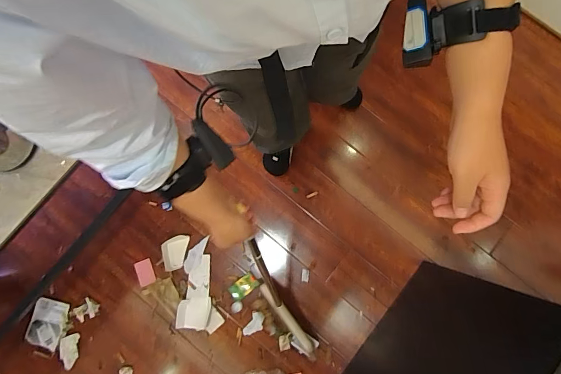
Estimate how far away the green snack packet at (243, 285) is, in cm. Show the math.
Endpoints: (231, 296), (255, 277)
Actual span ~ 10.2 cm
Span in the image = sqrt((255 - 231)**2 + (296 - 277)**2) = 31 px
Focal length ~ 360 px
Depth = focal length * actual span / span in the image = 360 * 10.2 / 31 = 118.5 cm
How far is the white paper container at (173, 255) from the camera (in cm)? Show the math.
Endpoints: (178, 235), (169, 272)
Actual span ~ 12.7 cm
Span in the image = sqrt((178 - 169)**2 + (272 - 235)**2) = 38 px
Depth = focal length * actual span / span in the image = 360 * 12.7 / 38 = 120.3 cm
